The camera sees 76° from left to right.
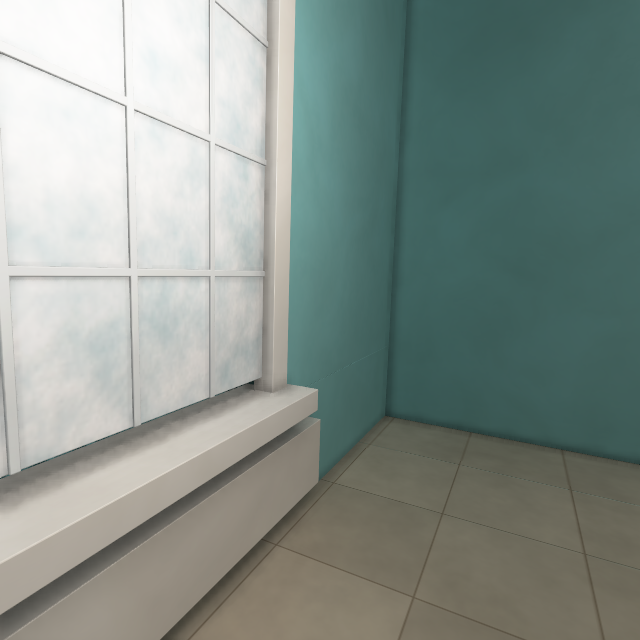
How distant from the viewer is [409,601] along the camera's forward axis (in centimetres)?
74.5

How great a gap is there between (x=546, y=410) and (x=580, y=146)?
0.89 m

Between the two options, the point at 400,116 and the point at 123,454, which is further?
the point at 400,116

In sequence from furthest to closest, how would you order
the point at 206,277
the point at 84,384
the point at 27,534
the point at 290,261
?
1. the point at 290,261
2. the point at 206,277
3. the point at 84,384
4. the point at 27,534

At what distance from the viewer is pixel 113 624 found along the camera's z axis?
20.54 inches

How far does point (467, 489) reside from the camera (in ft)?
3.74

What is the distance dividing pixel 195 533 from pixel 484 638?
1.661ft

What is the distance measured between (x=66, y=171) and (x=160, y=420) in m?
0.41

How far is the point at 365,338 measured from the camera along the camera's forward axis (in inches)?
55.48

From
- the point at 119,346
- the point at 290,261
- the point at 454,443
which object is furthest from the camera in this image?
the point at 454,443

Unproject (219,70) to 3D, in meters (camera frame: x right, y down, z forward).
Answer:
(-0.170, -0.423, 0.692)

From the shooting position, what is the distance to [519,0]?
135.4 cm

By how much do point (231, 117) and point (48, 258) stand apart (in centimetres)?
41.9

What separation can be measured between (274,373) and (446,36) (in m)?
1.39

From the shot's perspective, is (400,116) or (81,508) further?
(400,116)

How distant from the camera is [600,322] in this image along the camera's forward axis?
133.8 centimetres

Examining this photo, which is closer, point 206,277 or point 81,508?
point 81,508

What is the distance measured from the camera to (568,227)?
4.438ft

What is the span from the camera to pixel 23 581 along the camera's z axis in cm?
37.9

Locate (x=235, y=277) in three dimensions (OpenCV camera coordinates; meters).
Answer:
(-0.161, -0.081, 0.776)

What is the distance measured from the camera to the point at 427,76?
150.4 cm

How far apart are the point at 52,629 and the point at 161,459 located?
0.20 m

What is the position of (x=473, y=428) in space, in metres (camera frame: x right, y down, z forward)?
(0.583, 0.412, 1.550)
